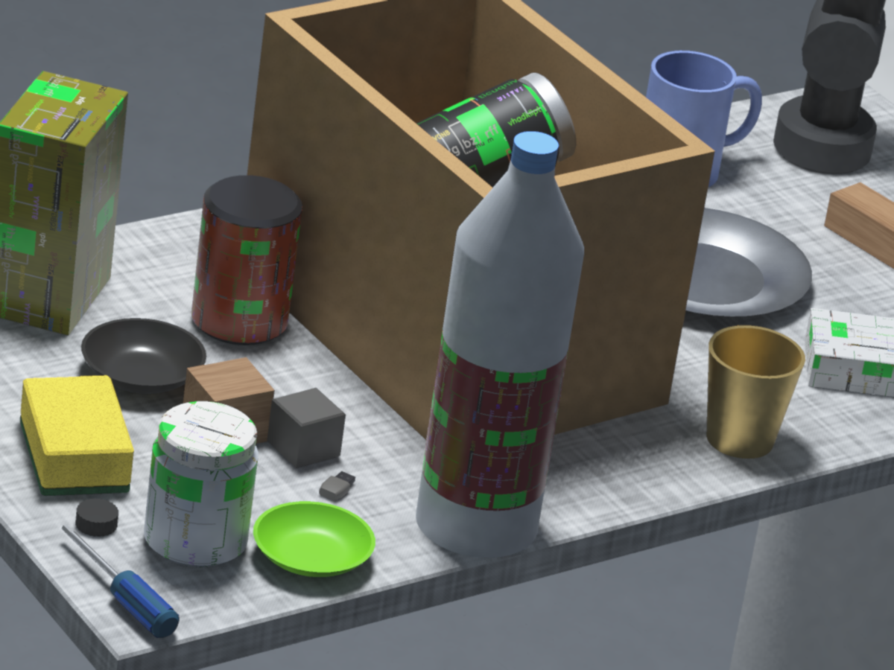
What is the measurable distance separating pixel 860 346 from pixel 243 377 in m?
0.495

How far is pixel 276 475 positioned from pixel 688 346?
392 mm

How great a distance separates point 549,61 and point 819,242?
1.136ft

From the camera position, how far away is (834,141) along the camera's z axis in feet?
10.966

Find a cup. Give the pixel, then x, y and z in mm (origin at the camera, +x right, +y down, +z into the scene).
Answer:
[749,388], at (221, 39, 2927)

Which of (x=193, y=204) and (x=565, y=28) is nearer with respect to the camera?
(x=193, y=204)

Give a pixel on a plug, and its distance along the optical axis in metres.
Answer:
(337,486), 2.855 metres

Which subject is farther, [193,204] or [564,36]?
[193,204]

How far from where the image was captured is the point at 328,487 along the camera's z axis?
285.3cm

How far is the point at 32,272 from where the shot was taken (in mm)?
2976

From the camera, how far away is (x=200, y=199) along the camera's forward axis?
15.566ft

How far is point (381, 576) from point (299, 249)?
34.8 centimetres

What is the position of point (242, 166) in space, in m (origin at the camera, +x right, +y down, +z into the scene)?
(-0.246, -0.203, 4.826)

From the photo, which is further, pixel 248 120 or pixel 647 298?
pixel 248 120

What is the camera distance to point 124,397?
9.626ft

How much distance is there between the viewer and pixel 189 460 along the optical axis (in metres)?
2.715

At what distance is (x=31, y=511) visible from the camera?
279.6 cm

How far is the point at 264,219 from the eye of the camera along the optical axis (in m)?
2.961

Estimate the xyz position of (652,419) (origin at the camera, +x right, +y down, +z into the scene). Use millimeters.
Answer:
(154, 63, 3000)
